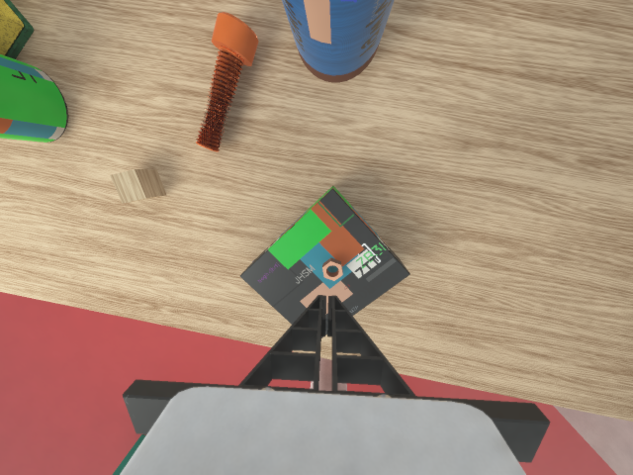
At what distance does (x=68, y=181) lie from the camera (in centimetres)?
23.4

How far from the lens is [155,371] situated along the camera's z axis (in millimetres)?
1356

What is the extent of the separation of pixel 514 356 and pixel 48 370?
2.399 metres

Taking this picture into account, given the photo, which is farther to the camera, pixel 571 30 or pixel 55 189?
pixel 55 189

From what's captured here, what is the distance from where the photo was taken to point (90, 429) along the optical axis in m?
1.575

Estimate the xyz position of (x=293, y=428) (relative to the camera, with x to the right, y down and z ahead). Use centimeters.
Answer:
(-0.6, 4.6, 5.4)

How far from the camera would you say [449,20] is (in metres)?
0.170

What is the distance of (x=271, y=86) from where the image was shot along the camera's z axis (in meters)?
0.193

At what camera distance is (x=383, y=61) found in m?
0.181

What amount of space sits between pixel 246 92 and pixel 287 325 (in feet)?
0.798

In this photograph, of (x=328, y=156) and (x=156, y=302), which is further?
(x=156, y=302)

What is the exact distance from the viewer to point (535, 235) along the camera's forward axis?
0.689 feet

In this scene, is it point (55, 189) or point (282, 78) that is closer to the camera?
point (282, 78)

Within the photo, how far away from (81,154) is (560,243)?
0.479 meters

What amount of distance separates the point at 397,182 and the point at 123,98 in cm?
26.7

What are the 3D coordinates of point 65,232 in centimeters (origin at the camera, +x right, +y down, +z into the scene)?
(-28.5, -0.6, 25.2)

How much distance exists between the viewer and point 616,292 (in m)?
0.219
